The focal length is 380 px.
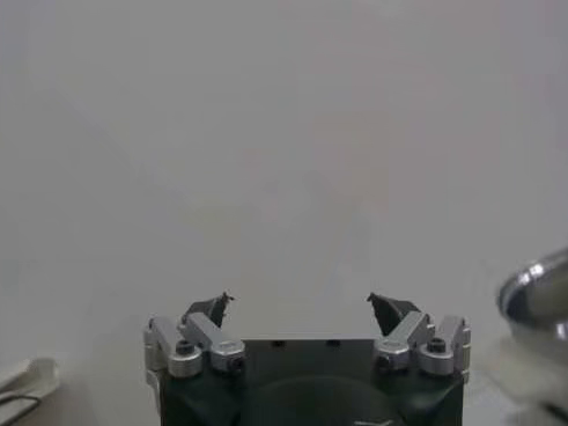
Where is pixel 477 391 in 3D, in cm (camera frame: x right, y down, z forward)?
(30.1, 27.9, 59.1)

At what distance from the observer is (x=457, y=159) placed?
1.948ft

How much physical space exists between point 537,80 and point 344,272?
41.7 cm

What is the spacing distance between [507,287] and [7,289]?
29.80 inches

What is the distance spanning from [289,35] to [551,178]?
463 mm

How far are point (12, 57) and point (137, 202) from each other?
0.321 meters

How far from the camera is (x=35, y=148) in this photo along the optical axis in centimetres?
63.3

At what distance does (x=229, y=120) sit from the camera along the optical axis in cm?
61.0

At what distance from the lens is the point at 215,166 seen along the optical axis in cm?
61.5

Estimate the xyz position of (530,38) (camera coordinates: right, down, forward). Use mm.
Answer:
(375, -265, 580)

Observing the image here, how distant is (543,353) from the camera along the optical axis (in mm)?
290

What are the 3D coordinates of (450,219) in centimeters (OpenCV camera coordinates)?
(26.1, 1.0, 59.9)

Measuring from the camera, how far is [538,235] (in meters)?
0.592

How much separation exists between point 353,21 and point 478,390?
608 mm

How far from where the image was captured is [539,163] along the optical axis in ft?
1.925

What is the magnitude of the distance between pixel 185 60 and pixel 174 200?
0.740ft

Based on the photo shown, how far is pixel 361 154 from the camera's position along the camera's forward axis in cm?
60.2

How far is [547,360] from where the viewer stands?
287 mm
